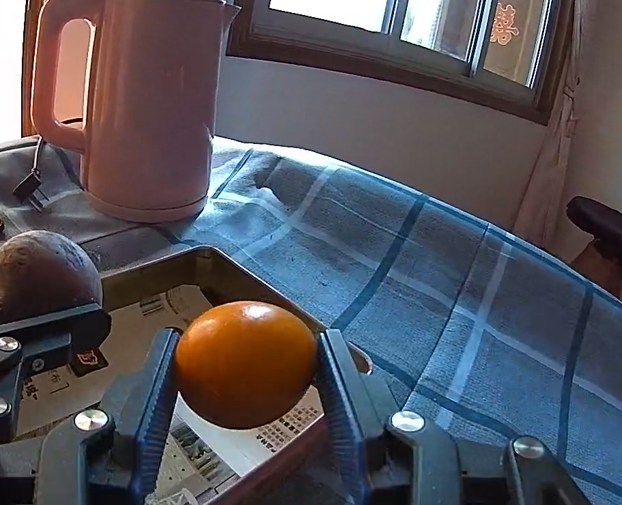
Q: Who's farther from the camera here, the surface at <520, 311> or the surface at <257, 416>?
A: the surface at <520, 311>
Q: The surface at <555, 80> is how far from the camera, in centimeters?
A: 189.0 centimeters
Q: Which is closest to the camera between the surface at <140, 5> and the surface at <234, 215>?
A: the surface at <140, 5>
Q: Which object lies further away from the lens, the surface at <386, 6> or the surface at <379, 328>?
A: the surface at <386, 6>
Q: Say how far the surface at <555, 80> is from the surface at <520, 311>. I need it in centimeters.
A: 216.1 centimeters
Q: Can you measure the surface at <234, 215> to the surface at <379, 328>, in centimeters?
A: 19.3 centimeters
